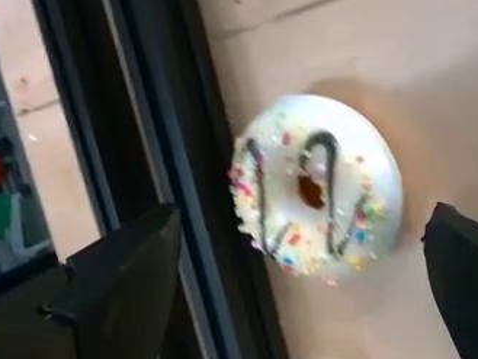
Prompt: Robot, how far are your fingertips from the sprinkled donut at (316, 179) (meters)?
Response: Around 0.018 m, I'd say.

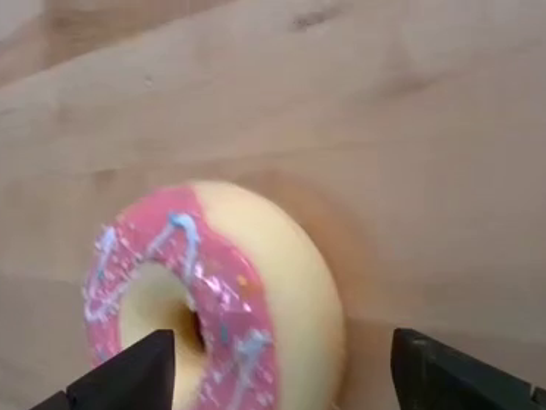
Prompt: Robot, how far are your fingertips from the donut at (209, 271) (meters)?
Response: Around 0.026 m, I'd say.

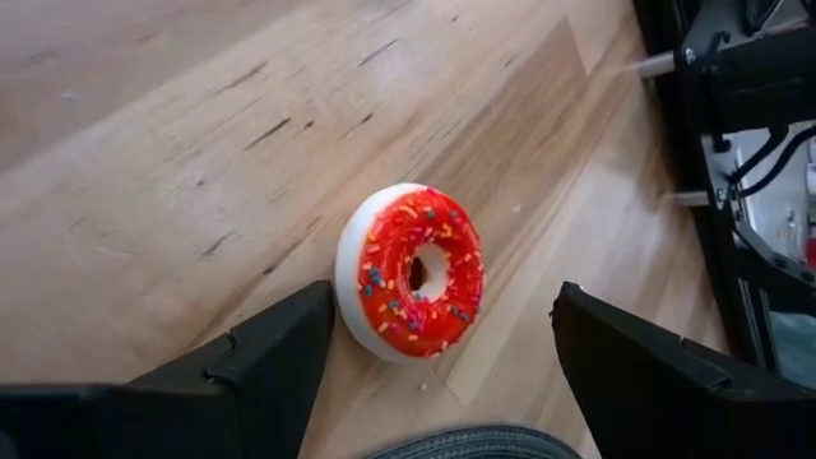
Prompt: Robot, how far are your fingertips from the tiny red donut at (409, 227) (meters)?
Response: Around 0.023 m, I'd say.

